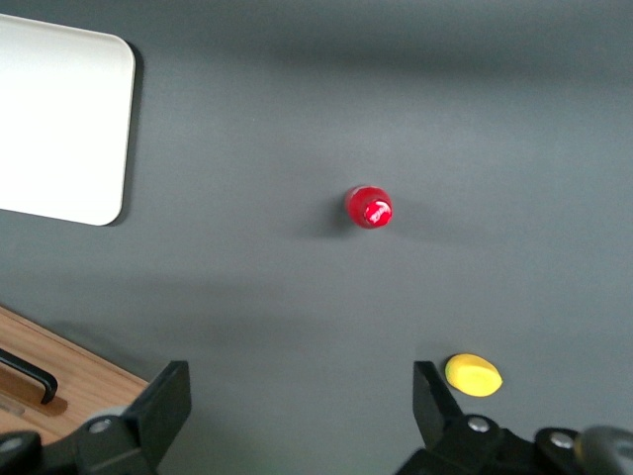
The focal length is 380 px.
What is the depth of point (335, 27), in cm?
53.8
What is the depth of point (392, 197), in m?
0.571
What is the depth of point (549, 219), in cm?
57.7
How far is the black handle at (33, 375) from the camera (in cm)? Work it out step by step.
Actual span ~ 8.1 cm
Endpoints: (10, 352), (54, 396)
Span in pixels = sqrt((54 - 10)**2 + (396 - 352)**2) = 62 px
Depth = focal length * actual span / span in pixels = 380 * 8.1 / 62 = 49.6 cm
